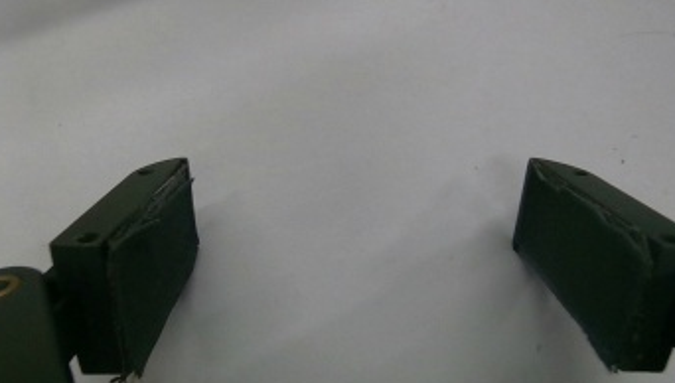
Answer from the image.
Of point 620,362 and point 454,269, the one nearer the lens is point 620,362.
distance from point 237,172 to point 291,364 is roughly 50 millimetres
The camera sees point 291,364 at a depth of 95 millimetres.
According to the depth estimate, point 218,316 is 99 millimetres from the camera.
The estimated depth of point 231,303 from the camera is 100 millimetres.
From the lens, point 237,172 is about 115 millimetres away.
